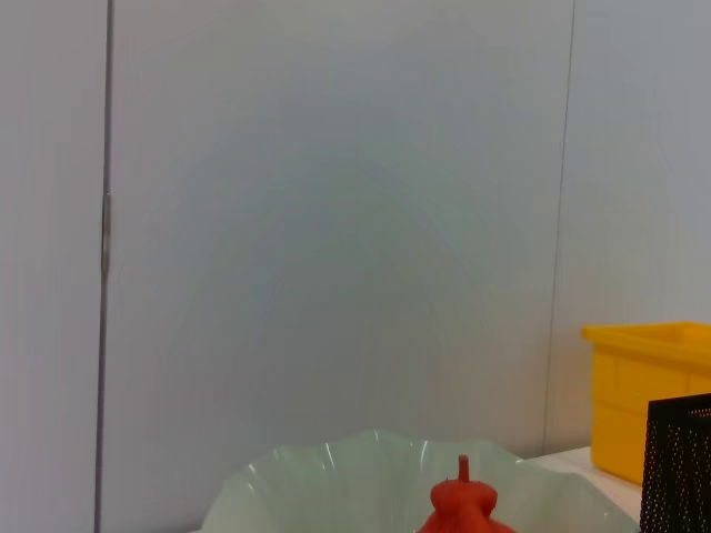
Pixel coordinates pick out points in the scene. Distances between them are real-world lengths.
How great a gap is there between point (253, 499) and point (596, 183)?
42.6 centimetres

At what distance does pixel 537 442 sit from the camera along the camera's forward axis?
24.48 inches

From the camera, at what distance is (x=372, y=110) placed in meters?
0.495

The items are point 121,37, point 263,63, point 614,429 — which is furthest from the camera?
point 614,429

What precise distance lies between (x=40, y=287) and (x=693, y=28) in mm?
645

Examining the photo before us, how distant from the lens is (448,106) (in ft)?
1.742

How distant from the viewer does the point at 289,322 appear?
476 millimetres

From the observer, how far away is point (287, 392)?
0.482m

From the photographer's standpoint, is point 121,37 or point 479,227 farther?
point 479,227

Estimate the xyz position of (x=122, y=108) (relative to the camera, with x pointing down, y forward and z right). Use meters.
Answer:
(-0.095, 0.403, -0.133)

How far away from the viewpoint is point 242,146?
0.445 meters

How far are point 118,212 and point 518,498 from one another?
11.66 inches

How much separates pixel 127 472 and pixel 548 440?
0.382 meters

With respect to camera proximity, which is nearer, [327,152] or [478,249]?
[327,152]

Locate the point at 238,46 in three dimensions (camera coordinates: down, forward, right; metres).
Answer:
(-0.143, 0.437, -0.071)

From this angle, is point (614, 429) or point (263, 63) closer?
point (263, 63)

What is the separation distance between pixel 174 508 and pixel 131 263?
16.4cm

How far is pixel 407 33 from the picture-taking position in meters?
0.504

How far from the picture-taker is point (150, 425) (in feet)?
1.417

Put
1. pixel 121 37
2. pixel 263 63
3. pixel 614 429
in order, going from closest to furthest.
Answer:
pixel 121 37 → pixel 263 63 → pixel 614 429

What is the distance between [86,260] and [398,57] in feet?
0.867

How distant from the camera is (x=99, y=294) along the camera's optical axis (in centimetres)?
40.7

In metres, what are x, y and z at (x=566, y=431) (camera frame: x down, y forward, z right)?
(0.153, 0.640, 0.204)
